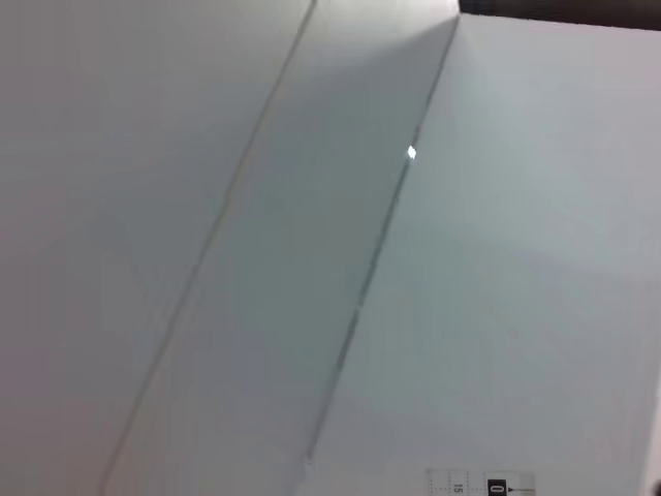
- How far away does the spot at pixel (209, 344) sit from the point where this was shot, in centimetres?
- That's 59.9 cm.
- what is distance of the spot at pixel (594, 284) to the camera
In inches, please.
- 34.2 in, roughly.
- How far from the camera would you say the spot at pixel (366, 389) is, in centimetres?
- Somewhere near 89.1 cm.
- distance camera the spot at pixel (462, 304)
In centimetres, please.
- Looks like 90.7 cm.
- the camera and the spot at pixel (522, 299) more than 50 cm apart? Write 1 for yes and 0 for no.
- 1
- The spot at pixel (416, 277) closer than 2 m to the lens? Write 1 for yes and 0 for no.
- 1
